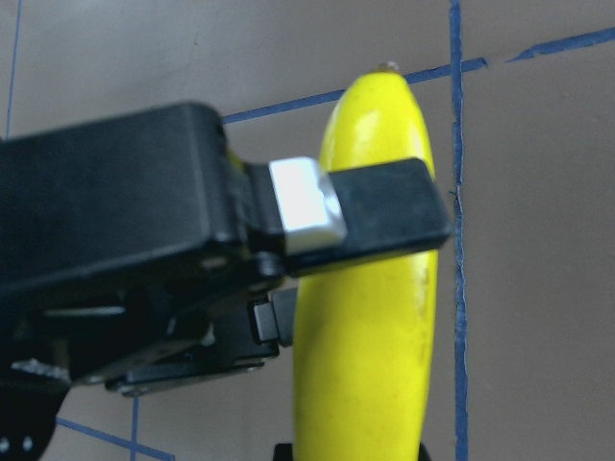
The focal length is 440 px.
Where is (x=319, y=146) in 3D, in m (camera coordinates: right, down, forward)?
(0.011, -0.084, 0.454)

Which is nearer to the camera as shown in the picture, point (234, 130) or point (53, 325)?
point (53, 325)

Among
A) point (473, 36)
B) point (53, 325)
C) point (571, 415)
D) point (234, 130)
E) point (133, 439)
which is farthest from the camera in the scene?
point (133, 439)

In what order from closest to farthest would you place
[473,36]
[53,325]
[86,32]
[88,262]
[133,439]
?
[88,262] → [53,325] → [473,36] → [133,439] → [86,32]

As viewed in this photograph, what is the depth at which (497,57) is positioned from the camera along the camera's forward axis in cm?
37.0

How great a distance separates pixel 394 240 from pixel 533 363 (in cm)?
29.9

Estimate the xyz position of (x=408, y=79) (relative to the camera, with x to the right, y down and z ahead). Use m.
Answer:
(0.092, -0.138, 0.410)

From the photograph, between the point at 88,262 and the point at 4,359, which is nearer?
the point at 88,262

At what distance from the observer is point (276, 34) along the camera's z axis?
49.8cm

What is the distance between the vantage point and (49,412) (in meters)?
0.118

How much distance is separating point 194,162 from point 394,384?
0.258ft

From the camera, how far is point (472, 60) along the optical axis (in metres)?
0.380

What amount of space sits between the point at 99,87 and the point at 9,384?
667 millimetres

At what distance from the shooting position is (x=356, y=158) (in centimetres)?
12.9

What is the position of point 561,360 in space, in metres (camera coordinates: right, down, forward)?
(0.185, 0.097, 0.325)

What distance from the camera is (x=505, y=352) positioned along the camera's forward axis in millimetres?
345

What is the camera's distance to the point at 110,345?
0.341 feet

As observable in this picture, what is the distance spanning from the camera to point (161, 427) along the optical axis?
1.744 ft

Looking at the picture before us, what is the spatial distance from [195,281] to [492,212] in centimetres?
31.9

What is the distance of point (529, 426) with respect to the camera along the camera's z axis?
332mm

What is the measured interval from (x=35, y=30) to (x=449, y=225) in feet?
3.088

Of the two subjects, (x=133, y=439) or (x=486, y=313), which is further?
(x=133, y=439)

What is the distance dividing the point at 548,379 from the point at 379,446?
270 mm
